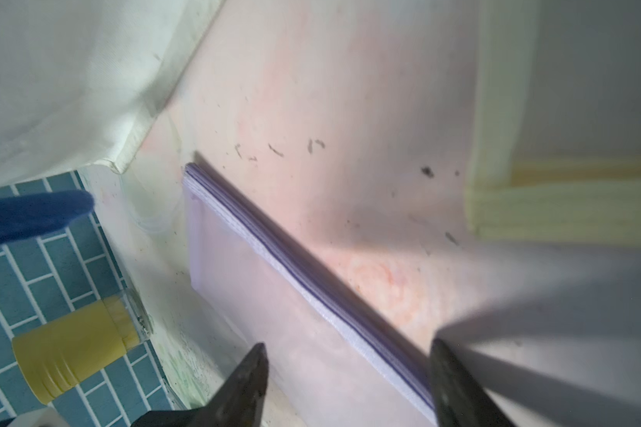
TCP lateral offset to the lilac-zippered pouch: 3 millimetres to the right
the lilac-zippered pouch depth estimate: 129 millimetres
